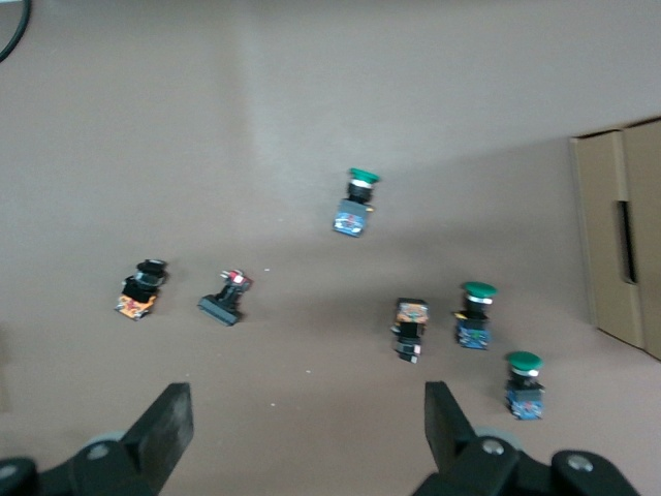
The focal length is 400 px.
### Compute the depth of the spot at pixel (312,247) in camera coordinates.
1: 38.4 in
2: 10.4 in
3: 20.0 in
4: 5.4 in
3

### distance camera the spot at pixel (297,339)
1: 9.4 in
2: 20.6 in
2

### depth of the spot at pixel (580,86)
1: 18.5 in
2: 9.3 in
1

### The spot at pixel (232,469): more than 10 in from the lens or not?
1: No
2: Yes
2

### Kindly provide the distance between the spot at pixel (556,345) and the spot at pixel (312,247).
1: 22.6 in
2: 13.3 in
2

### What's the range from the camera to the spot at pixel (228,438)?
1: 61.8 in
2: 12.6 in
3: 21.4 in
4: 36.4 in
3

